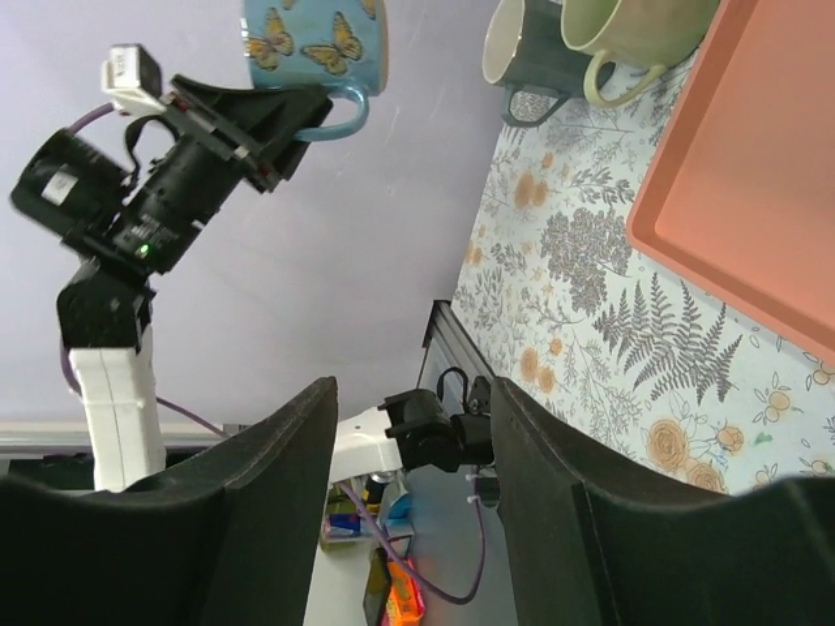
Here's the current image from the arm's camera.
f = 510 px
Prompt: Report the distance the mug at column 300, row 42 lies ahead of the fingertips along the gripper's heading.
[a] 21.2 cm
[b] 56.8 cm
[c] 93.1 cm
[d] 34.7 cm
Response: d

Prompt: What distance is the tray at column 735, row 209 from the robot's fingertips?
[a] 47.9 cm
[b] 30.2 cm
Response: b

Prompt: Left or right of the gripper: the mug at column 300, row 42?
[a] left
[b] right
Response: a

